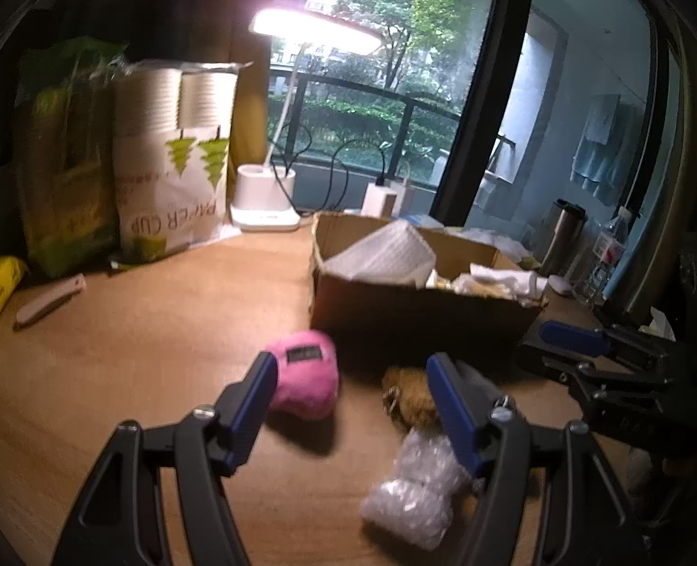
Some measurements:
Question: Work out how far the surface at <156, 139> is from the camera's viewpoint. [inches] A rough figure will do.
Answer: 8 in.

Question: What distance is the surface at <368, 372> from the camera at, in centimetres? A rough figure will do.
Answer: 23 cm.

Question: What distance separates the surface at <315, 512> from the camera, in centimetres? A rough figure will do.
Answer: 12 cm.

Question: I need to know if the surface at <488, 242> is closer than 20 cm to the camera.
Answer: No.

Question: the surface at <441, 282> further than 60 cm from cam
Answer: No.

